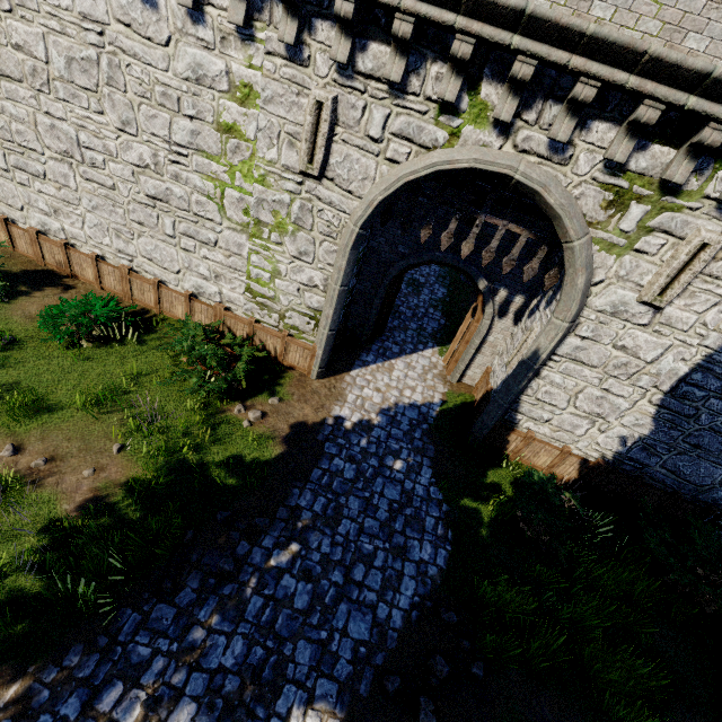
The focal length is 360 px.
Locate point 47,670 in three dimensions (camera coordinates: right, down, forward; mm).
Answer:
(-4224, 4178, 4871)

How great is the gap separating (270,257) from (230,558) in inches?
260

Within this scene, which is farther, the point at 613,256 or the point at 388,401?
the point at 388,401

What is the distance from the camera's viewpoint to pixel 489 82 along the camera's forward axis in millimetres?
6051

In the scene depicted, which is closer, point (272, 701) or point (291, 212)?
point (272, 701)

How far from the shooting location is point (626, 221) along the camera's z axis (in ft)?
21.6

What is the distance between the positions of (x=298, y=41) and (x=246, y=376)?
7338 millimetres

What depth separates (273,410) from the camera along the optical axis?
30.5 feet

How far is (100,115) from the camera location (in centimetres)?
823

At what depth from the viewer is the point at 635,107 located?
18.4 feet

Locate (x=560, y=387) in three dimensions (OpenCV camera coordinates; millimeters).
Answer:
(4848, 645, 8789)

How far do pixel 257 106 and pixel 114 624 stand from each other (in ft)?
30.7

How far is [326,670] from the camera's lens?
18.6 ft

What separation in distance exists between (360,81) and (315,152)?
1.47 meters

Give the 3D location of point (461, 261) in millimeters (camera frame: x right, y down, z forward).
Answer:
(2808, -2776, 10039)

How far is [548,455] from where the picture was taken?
9844 mm

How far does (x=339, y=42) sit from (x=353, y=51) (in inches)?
11.1

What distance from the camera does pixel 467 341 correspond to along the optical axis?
38.2 ft

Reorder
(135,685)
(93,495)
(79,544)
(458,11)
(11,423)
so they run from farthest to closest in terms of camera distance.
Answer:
(11,423)
(93,495)
(79,544)
(458,11)
(135,685)

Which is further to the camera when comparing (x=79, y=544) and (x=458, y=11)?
(x=79, y=544)

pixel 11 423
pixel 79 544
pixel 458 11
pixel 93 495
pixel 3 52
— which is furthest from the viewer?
pixel 3 52

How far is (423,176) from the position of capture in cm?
690

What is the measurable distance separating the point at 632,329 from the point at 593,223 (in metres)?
2.49
